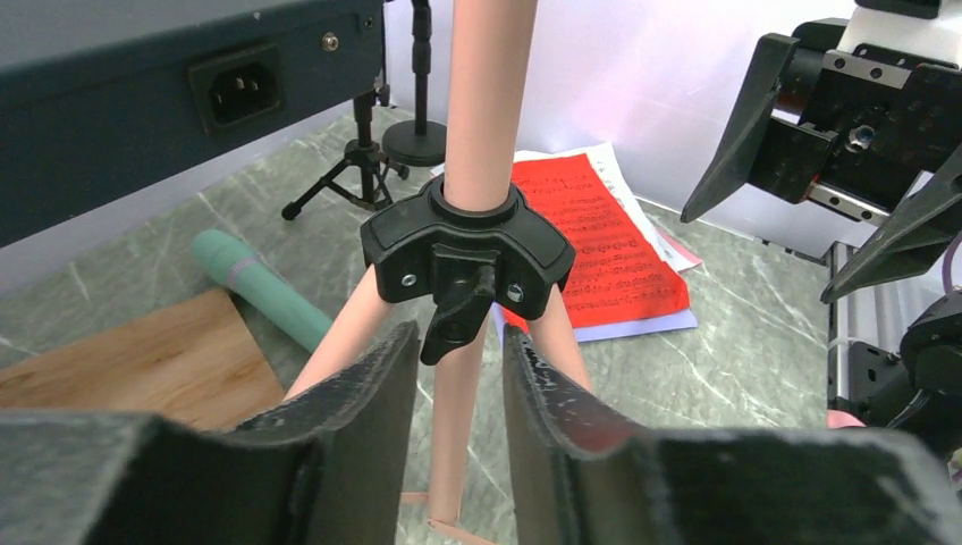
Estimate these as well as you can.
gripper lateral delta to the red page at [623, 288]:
right 15.8 cm
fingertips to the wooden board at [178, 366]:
35.3 cm
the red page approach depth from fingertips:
24.2 cm
